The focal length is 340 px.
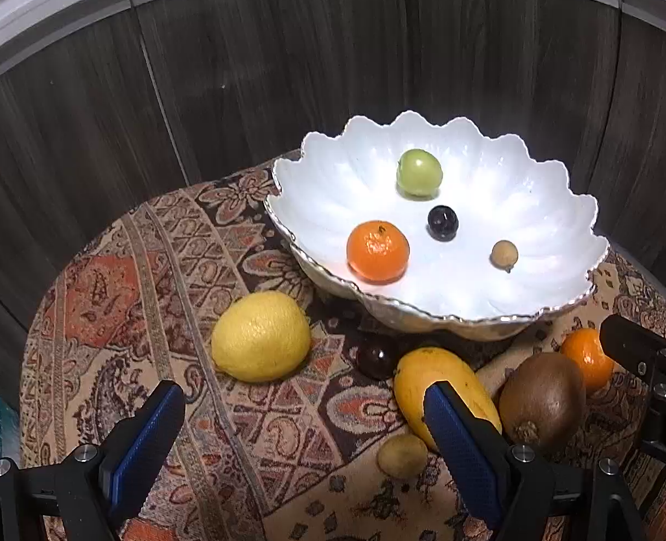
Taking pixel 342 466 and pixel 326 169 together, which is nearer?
pixel 342 466

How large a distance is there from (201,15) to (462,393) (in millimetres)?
507

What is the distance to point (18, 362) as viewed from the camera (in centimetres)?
42.1

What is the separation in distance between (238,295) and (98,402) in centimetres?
14.5

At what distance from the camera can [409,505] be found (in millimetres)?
148

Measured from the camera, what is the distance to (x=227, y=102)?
0.436m

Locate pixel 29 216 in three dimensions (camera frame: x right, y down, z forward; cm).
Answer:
(-44.0, -9.0, 33.8)

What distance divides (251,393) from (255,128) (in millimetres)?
424

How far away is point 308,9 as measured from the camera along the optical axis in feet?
1.320

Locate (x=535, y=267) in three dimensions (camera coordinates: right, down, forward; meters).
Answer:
(0.176, -0.006, 0.254)

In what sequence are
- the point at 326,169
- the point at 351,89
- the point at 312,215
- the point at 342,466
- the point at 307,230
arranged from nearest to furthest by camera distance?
the point at 342,466 < the point at 307,230 < the point at 312,215 < the point at 326,169 < the point at 351,89

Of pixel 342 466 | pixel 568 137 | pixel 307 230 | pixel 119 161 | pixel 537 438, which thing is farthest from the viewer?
pixel 119 161

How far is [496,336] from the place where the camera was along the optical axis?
174 mm

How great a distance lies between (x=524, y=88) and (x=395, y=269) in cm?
37.7

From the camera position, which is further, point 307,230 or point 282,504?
point 307,230

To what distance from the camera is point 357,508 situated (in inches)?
5.81

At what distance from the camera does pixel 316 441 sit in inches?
7.04

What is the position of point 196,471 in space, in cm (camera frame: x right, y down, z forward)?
(-8.0, 12.0, 16.3)

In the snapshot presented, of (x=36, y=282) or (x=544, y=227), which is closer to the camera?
(x=544, y=227)

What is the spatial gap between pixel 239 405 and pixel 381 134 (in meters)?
0.306

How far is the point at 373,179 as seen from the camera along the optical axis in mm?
350

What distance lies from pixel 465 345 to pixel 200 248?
25.3cm

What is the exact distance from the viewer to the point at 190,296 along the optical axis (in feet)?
0.875
